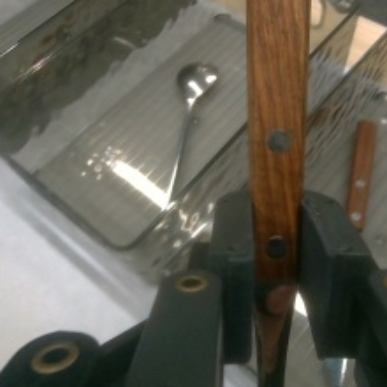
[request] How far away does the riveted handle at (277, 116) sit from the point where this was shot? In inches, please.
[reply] From where the picture was taken, the riveted handle at (277, 116) is about 2.9 inches away.
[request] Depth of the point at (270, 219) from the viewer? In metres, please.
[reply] The point at (270, 219) lies at roughly 0.081 metres from the camera.
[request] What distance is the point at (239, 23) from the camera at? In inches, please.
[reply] The estimated depth of the point at (239, 23) from the camera is 15.3 inches.
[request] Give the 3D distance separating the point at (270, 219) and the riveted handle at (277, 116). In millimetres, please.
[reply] A straight line from the point at (270, 219) to the riveted handle at (277, 116) would be 22 millimetres long.
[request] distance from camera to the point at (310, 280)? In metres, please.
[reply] In camera coordinates, the point at (310, 280) has a depth of 0.080 metres.
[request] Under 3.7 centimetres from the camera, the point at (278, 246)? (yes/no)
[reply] No.
